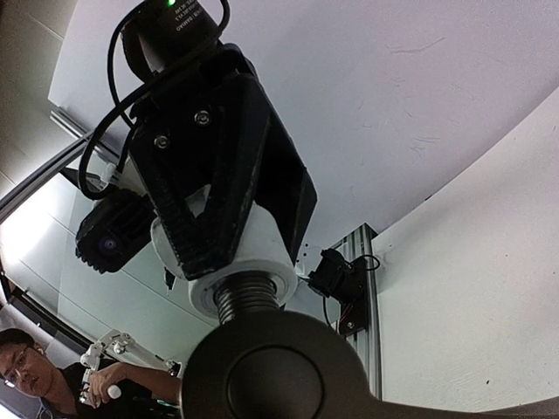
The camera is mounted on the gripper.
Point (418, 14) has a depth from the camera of 44 cm.
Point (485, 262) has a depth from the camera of 41 cm.
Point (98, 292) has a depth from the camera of 199 cm.
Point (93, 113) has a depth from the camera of 68 cm.
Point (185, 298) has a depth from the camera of 176 cm.
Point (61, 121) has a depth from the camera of 68 cm.
